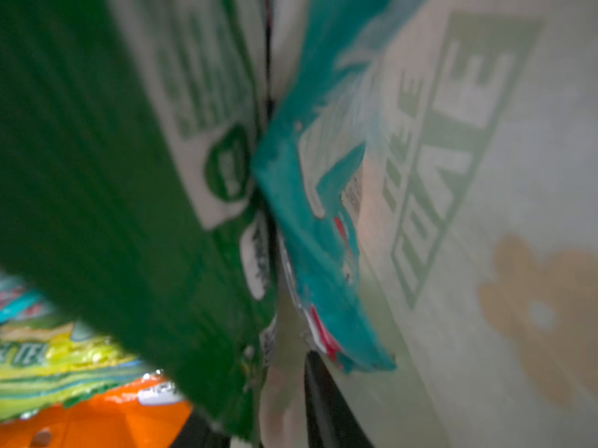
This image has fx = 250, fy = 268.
closer to camera (the point at (x=238, y=381) vs the point at (x=110, y=385)):
point at (x=238, y=381)
direct distance the point at (x=303, y=416)–the point at (x=101, y=395) (millimetres):
99
depth reading for the point at (x=303, y=416) (millimetres):
129
closest between the point at (x=212, y=405) and the point at (x=101, y=395):
point at (x=212, y=405)
the point at (x=345, y=422) distance from the point at (x=110, y=385) (millimetres):
116
